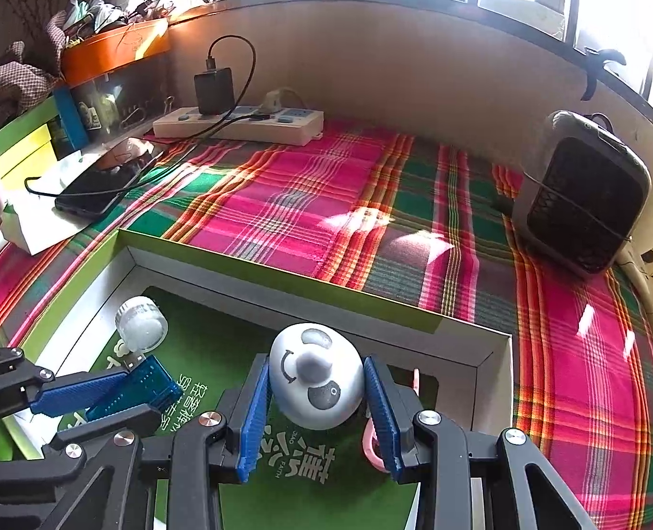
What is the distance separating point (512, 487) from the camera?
4.4 centimetres

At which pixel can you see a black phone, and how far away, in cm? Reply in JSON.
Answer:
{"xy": [102, 183], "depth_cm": 24.2}

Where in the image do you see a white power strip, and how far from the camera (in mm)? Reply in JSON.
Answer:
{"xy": [241, 126], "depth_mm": 329}

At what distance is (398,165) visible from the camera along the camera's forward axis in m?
0.308

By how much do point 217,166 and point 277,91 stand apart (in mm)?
152

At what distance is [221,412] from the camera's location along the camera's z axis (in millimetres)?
78

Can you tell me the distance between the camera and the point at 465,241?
0.731ft

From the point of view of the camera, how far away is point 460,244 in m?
0.218

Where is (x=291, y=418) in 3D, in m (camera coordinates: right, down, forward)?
(-0.013, 0.059, 0.102)

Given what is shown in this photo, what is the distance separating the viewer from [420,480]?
0.204ft

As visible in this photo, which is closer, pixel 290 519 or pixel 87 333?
pixel 290 519

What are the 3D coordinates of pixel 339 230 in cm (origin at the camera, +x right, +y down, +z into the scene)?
(1.0, -2.6, 21.8)

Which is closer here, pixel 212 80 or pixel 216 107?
pixel 212 80

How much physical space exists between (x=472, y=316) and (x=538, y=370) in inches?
2.34

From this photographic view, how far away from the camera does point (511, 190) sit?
0.979 ft

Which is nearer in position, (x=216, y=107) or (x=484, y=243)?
(x=484, y=243)

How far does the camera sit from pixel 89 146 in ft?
1.313

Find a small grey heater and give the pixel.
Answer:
[580, 202]

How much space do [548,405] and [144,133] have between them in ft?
2.031

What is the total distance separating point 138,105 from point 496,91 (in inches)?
23.78
